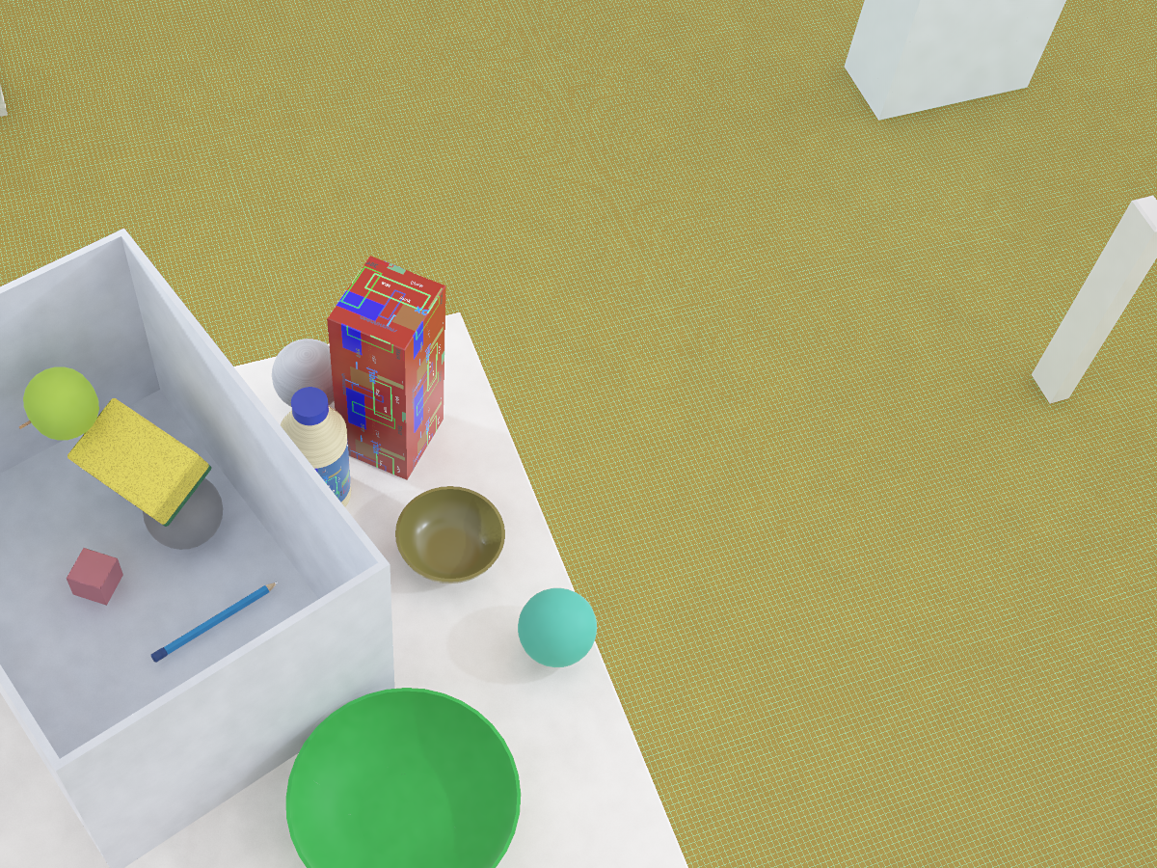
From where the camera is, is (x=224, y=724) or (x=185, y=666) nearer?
(x=224, y=724)

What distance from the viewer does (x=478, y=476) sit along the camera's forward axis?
1.384 m

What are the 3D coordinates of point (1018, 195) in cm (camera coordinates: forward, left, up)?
(289.5, -84.4, 45.8)

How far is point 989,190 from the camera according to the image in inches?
114.01

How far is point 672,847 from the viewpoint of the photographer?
120.9cm

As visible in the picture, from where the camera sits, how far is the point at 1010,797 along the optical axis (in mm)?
2222

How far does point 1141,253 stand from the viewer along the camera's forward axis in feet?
7.504

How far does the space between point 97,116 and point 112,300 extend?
1.682 metres

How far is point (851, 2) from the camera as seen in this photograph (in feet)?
10.370

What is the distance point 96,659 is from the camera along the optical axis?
1252 mm

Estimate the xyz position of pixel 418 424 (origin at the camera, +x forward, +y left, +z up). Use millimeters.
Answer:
(1338, 141, 8)

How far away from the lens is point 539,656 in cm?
124.9

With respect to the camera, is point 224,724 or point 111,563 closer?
point 224,724

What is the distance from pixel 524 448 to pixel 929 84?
1138 millimetres

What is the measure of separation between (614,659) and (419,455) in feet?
3.220

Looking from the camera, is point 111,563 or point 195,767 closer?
point 195,767

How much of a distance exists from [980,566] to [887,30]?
1064 mm
